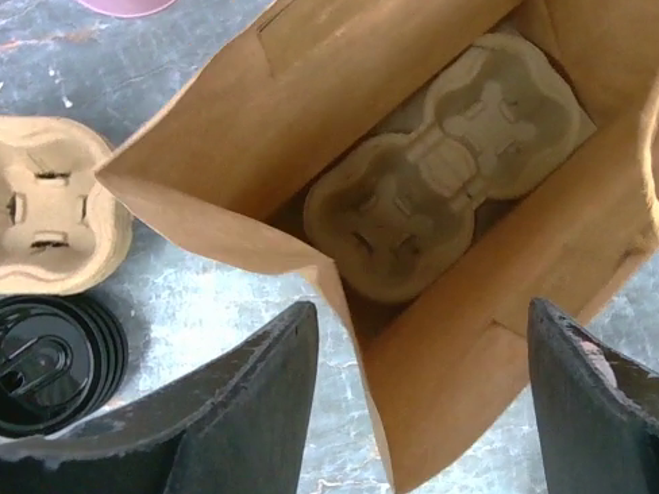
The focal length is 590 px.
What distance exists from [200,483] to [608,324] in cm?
44.5

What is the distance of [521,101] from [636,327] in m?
0.208

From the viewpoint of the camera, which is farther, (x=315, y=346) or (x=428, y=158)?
(x=428, y=158)

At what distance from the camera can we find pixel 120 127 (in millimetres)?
452

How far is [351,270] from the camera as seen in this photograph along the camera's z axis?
0.434m

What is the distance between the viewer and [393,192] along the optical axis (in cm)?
42.9

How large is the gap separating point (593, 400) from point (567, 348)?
0.068 ft

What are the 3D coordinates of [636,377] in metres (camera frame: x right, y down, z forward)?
(0.050, 0.021, 0.088)

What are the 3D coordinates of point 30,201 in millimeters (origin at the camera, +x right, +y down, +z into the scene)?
(-193, -30, 420)

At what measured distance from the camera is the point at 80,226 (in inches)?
16.52

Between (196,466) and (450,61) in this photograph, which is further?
(450,61)

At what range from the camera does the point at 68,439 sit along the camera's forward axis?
7.5 cm

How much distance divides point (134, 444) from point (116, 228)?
0.331 meters

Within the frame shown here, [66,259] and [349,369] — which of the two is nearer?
[66,259]

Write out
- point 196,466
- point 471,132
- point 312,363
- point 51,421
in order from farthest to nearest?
point 471,132, point 51,421, point 312,363, point 196,466

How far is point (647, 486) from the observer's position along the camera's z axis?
0.207ft

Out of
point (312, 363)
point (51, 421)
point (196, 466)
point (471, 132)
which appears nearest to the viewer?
point (196, 466)

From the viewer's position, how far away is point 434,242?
0.433 metres

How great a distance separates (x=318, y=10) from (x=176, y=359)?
344 millimetres

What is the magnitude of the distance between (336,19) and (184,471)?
0.447ft

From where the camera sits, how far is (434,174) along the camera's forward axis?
1.402 ft

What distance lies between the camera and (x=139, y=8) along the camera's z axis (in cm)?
44.2

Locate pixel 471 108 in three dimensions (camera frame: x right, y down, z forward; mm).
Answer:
(107, -104, 425)
